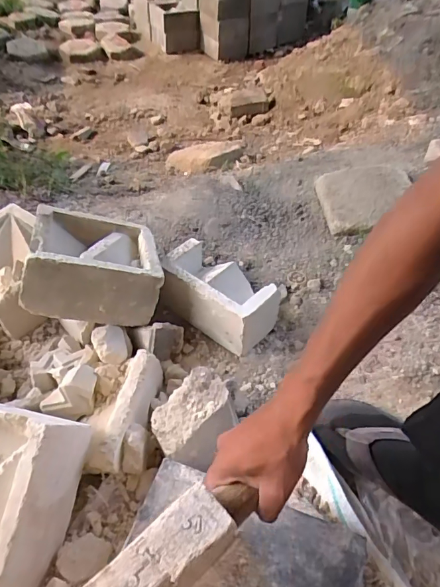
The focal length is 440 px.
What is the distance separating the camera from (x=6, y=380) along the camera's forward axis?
709mm

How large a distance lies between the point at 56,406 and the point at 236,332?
28.9cm

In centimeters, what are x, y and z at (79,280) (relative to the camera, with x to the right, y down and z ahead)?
(-20.8, -1.9, 64.6)

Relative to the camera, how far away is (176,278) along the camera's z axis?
2.427ft

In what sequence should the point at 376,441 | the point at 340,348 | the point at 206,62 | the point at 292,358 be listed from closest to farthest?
the point at 340,348 → the point at 376,441 → the point at 292,358 → the point at 206,62

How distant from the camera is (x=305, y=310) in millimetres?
801

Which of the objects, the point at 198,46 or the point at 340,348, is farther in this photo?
the point at 198,46

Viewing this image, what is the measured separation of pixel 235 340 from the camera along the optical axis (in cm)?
71.3

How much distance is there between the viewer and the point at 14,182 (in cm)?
104.8

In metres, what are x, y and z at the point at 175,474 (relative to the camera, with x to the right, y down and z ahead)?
(-0.053, 0.220, 0.530)

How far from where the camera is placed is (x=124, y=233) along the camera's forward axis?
30.98 inches

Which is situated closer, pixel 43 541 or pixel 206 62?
pixel 43 541

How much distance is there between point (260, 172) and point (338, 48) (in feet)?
3.216

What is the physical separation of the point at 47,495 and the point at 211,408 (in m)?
0.214

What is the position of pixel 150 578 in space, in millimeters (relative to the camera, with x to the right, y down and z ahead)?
(-56, 227, 348)

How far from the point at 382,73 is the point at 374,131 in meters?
0.386

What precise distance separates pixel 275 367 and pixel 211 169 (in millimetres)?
781

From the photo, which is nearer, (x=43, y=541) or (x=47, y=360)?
(x=43, y=541)

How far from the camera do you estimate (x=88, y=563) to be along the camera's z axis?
0.504 metres

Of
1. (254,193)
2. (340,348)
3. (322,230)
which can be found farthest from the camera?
(254,193)

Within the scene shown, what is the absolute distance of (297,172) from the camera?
115.2 centimetres

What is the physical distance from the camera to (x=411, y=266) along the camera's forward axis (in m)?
0.360

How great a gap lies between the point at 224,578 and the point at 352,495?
0.191m
